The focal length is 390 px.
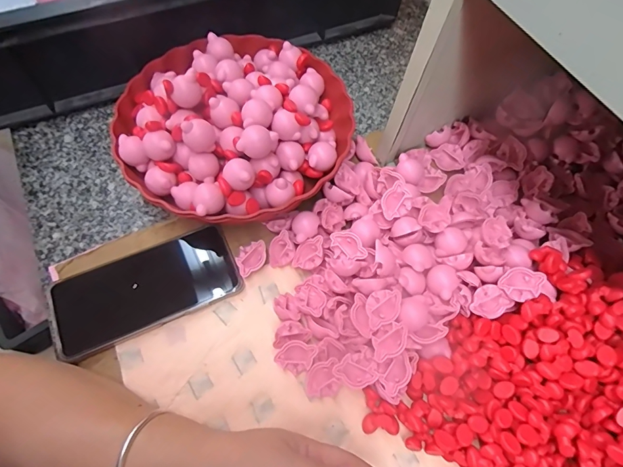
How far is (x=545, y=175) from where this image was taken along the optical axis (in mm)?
402

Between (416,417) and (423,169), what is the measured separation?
0.237 m

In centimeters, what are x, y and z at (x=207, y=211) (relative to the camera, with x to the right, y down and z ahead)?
(-9.3, -2.0, 34.4)

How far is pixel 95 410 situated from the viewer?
0.921 feet

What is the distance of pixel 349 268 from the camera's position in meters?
0.340

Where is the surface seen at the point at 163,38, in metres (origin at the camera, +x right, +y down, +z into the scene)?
(-0.172, -0.227, 0.448)

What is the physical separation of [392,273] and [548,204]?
0.172 metres

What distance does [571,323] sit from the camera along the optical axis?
31.6 centimetres

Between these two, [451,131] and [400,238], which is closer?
[400,238]

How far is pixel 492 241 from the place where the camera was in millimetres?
338

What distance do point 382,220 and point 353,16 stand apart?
0.310 metres

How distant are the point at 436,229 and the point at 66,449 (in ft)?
1.100

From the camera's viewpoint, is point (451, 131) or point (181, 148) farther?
point (451, 131)

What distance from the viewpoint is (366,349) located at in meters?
0.341

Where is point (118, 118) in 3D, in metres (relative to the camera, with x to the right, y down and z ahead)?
(-0.202, -0.121, 0.404)

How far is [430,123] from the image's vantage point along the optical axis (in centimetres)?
40.2

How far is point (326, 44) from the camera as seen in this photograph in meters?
0.521

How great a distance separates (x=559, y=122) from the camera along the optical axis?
1.322 ft

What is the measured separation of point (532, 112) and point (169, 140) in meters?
0.380

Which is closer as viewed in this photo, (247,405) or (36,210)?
(247,405)

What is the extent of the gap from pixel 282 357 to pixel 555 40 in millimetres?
296

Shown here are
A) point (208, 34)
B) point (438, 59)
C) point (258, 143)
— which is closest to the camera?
point (438, 59)

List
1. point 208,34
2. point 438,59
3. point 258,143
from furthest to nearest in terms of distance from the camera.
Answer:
1. point 208,34
2. point 258,143
3. point 438,59
